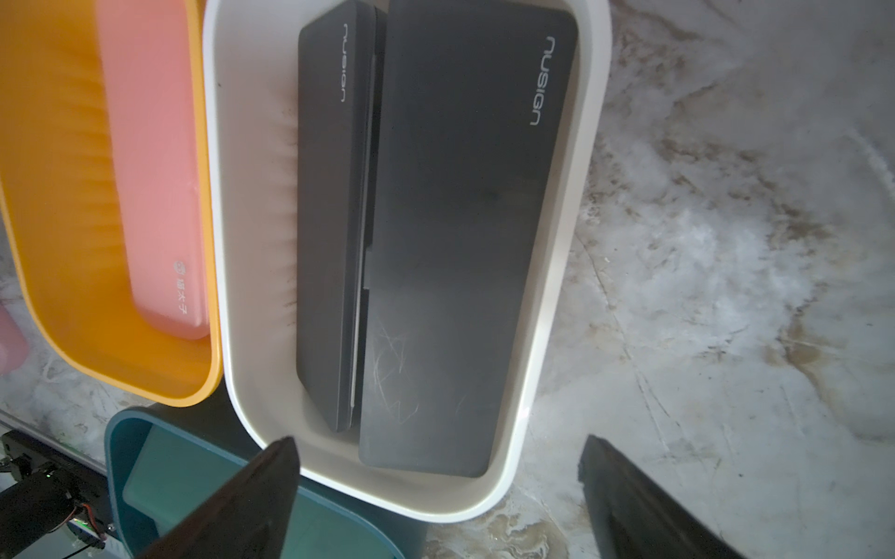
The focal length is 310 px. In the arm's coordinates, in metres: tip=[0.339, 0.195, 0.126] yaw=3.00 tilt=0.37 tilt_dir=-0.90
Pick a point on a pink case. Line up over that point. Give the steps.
Pink case: pixel (141, 28)
Going straight down, the gripper lands at: (475, 371)
Offset right in the picture ≈ -0.211 m
Offset up in the picture ≈ 0.166 m
Picture right, in the arm's axes = (cos(yaw), sin(yaw)) = (cos(3.00), sin(3.00)) = (-0.990, 0.141)
Picture up, in the arm's axes = (-sin(yaw), cos(yaw)) = (-0.141, -0.990)
Move = offset right × picture right + offset up × picture up = -0.211 × (-0.990, 0.141) + 0.166 × (-0.141, -0.990) = (0.185, -0.194) m
New position = tip + move = (0.339, 0.195) + (0.185, -0.194) = (0.524, 0.001) m
Length of the move = √(0.185² + (-0.194)²) = 0.268 m
Lined up already (within 0.02 m)? 0.268 ≥ 0.02, so no
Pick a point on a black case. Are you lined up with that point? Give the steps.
Black case: pixel (477, 59)
Going straight down, the gripper lands at: (475, 371)
Offset right in the picture ≈ -0.002 m
Offset up in the picture ≈ 0.117 m
Picture right, in the arm's axes = (cos(yaw), sin(yaw)) = (cos(3.00), sin(3.00)) = (-0.990, 0.141)
Picture up, in the arm's axes = (-sin(yaw), cos(yaw)) = (-0.141, -0.990)
Move = offset right × picture right + offset up × picture up = -0.002 × (-0.990, 0.141) + 0.117 × (-0.141, -0.990) = (-0.015, -0.116) m
New position = tip + move = (0.339, 0.195) + (-0.015, -0.116) = (0.324, 0.079) m
Length of the move = √((-0.015)² + (-0.116)²) = 0.117 m
Lined up (within 0.02 m)? 0.117 ≥ 0.02, so no
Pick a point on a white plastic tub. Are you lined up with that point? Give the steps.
White plastic tub: pixel (253, 30)
Going straight down, the gripper lands at: (475, 371)
Offset right in the picture ≈ -0.106 m
Offset up in the picture ≈ 0.141 m
Picture right, in the arm's axes = (cos(yaw), sin(yaw)) = (cos(3.00), sin(3.00)) = (-0.990, 0.141)
Picture up, in the arm's axes = (-sin(yaw), cos(yaw)) = (-0.141, -0.990)
Move = offset right × picture right + offset up × picture up = -0.106 × (-0.990, 0.141) + 0.141 × (-0.141, -0.990) = (0.085, -0.155) m
New position = tip + move = (0.339, 0.195) + (0.085, -0.155) = (0.424, 0.040) m
Length of the move = √(0.085² + (-0.155)²) = 0.177 m
Lined up (within 0.02 m)? 0.177 ≥ 0.02, so no
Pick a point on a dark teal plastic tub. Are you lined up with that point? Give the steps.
Dark teal plastic tub: pixel (331, 522)
Going straight down, the gripper lands at: (475, 371)
Offset right in the picture ≈ -0.091 m
Offset up in the picture ≈ -0.114 m
Picture right, in the arm's axes = (cos(yaw), sin(yaw)) = (cos(3.00), sin(3.00)) = (-0.990, 0.141)
Picture up, in the arm's axes = (-sin(yaw), cos(yaw)) = (-0.141, -0.990)
Move = offset right × picture right + offset up × picture up = -0.091 × (-0.990, 0.141) + (-0.114) × (-0.141, -0.990) = (0.106, 0.100) m
New position = tip + move = (0.339, 0.195) + (0.106, 0.100) = (0.445, 0.295) m
Length of the move = √(0.106² + 0.100²) = 0.146 m
Lined up (within 0.02 m)? 0.146 ≥ 0.02, so no
